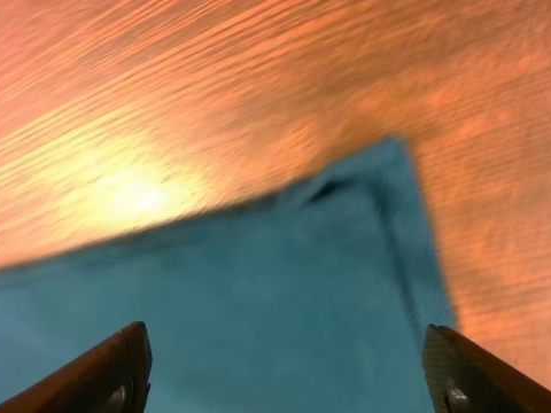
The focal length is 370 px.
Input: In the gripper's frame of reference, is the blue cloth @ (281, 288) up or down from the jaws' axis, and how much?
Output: 2.8 centimetres down.
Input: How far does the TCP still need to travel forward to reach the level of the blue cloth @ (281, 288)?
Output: 5.9 centimetres.
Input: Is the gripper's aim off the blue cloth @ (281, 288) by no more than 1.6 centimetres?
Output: Nope.
